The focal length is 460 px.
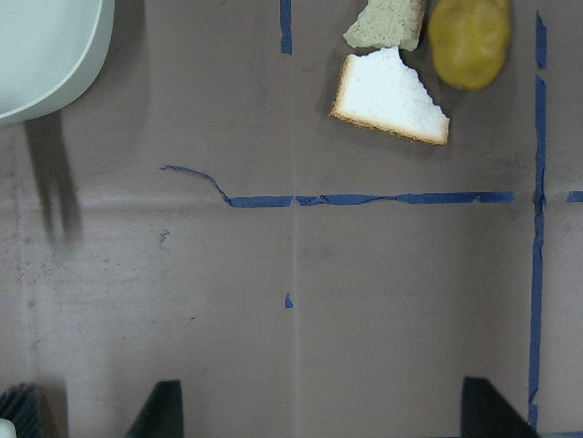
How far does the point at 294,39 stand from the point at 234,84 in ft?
0.23

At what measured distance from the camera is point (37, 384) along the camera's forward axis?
43.5 cm

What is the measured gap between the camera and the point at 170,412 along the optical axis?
13.0 centimetres

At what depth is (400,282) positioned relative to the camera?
44.1 cm

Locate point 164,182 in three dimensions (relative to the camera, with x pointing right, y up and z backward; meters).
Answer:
(-0.118, 0.034, -0.427)

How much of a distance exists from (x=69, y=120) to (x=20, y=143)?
5.0cm

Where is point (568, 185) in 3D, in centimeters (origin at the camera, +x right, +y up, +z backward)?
(26.4, 3.2, -44.0)

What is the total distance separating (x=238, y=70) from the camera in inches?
16.64

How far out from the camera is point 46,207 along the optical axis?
42.4cm

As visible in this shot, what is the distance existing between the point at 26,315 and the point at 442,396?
16.04 inches

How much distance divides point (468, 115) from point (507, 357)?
236mm

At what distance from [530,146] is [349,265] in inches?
8.00

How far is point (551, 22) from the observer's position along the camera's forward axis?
430 millimetres

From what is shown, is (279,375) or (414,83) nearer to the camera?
(414,83)

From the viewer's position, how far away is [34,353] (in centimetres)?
43.2

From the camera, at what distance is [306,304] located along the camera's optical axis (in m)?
0.44

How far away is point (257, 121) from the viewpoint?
0.43 metres

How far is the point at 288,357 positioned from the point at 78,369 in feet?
0.66

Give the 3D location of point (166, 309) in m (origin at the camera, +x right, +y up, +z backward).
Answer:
(-0.118, -0.086, -0.435)

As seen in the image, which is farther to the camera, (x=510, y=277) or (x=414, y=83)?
(x=510, y=277)

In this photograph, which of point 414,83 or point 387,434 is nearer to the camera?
point 414,83
